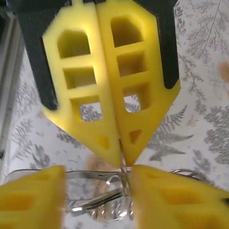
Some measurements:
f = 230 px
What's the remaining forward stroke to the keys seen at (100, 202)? 0.106 meters
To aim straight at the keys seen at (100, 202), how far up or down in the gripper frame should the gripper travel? down by 0.150 meters
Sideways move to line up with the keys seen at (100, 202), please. right by 0.005 meters
